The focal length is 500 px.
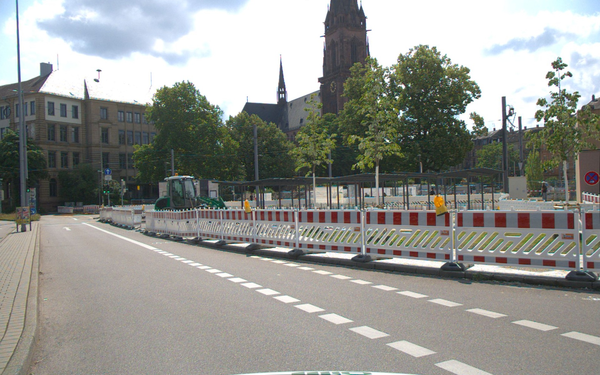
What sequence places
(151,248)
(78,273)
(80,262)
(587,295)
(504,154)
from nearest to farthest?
(587,295)
(78,273)
(80,262)
(151,248)
(504,154)

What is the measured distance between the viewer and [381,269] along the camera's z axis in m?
10.1

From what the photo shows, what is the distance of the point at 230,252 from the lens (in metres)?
14.4

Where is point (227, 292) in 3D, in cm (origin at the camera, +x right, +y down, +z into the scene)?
(-123, 162, 797)

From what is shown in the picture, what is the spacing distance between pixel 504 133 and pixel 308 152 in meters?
16.2

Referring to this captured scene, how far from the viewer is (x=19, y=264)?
452 inches

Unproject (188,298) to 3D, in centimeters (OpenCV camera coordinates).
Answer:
(-173, 162, 752)

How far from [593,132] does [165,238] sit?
53.8 ft

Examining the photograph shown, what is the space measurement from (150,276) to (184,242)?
28.7 feet

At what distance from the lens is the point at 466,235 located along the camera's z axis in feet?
62.7

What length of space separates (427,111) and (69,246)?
5776cm

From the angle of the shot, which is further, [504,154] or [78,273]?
[504,154]

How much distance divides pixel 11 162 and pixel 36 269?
75.8m

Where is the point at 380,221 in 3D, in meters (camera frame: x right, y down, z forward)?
(1.63, 0.76, 10.82)

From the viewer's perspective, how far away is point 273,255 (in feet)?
43.3

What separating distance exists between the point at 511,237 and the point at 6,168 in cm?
7885

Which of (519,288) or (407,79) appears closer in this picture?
(519,288)

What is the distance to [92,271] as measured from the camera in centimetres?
1091

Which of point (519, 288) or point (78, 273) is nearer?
point (519, 288)

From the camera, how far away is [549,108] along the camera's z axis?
53.5 ft

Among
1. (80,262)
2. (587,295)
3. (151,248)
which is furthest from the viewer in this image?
(151,248)

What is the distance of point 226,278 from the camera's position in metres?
9.19

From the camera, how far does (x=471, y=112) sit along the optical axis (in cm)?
6898
